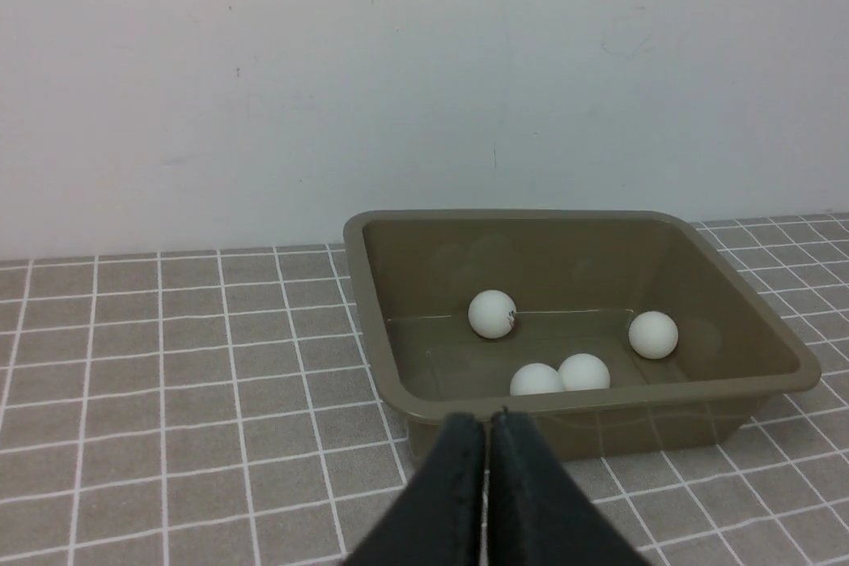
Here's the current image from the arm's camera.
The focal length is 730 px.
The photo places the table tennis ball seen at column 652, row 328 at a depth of sixty centimetres.
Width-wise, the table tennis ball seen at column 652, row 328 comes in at four centimetres.
